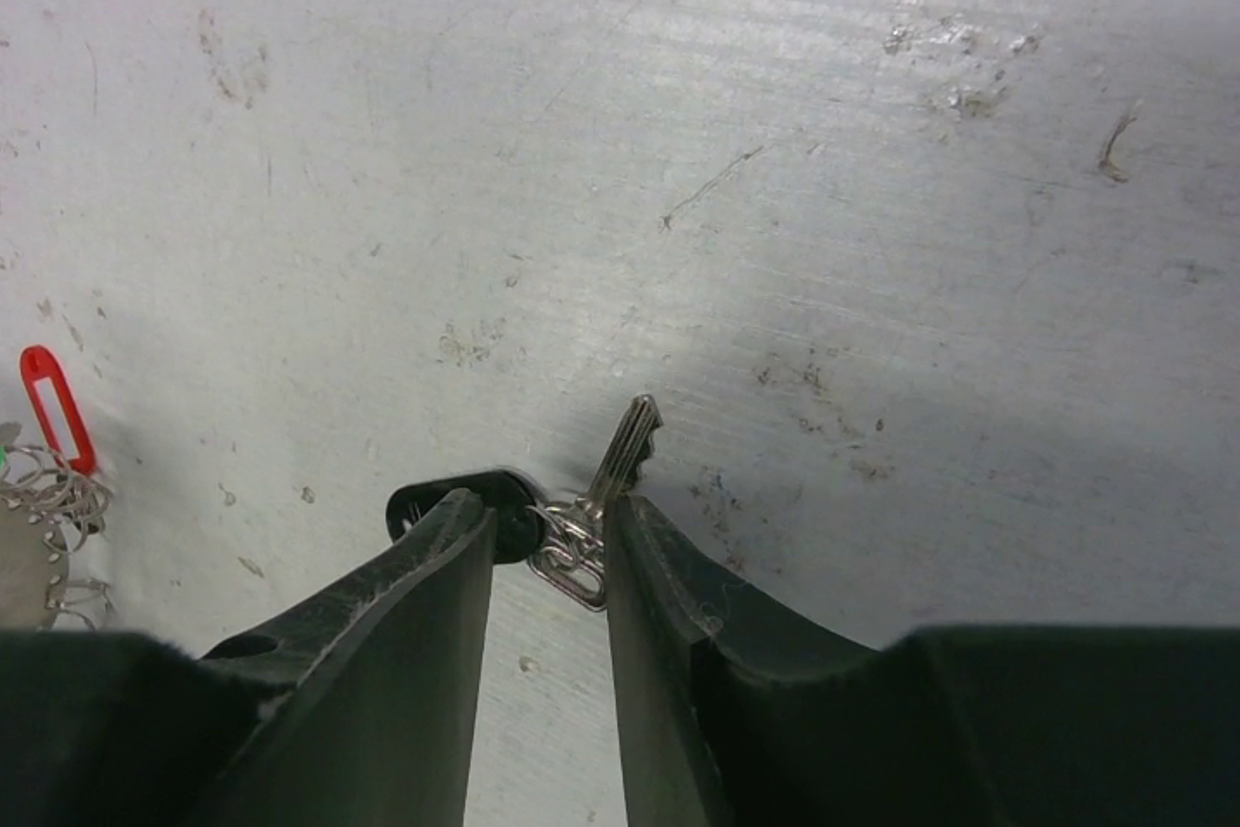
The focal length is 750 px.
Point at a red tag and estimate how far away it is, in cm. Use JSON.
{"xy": [44, 379], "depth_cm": 26.4}
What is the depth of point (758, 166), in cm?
12.5
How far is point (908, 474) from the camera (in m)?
0.128
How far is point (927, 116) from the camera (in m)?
0.111
